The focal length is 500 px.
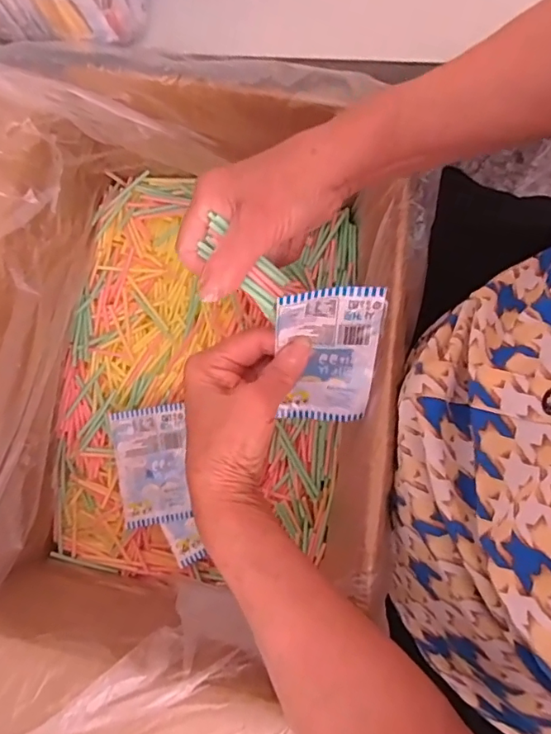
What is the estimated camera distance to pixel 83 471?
44.8cm

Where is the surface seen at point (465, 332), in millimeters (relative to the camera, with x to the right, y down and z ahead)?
(116, -21, 312)

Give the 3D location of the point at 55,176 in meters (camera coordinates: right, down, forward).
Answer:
(-0.161, -0.139, 0.355)

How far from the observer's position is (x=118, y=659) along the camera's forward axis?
28.2 cm

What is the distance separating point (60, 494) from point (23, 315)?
0.19 m

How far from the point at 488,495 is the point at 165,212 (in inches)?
14.75

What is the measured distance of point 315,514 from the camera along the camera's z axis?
44.8 cm

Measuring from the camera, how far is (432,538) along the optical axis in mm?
293

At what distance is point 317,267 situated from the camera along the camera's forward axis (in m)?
0.47

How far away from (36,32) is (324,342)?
325mm

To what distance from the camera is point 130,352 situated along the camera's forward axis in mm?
465

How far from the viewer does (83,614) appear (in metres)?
0.33

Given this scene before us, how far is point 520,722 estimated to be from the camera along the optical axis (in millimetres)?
292

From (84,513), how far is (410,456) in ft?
1.01

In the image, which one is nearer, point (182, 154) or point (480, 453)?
point (480, 453)

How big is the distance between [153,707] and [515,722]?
212 millimetres

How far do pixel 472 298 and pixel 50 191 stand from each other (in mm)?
299

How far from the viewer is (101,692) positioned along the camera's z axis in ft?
0.90

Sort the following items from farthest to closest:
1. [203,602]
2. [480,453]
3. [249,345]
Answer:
[203,602] > [249,345] > [480,453]

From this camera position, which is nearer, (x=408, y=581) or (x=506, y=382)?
(x=506, y=382)

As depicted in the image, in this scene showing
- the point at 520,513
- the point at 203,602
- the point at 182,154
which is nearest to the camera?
the point at 520,513

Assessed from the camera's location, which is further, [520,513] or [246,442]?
[246,442]

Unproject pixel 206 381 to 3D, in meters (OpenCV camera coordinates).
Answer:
(-0.043, 0.009, 0.302)
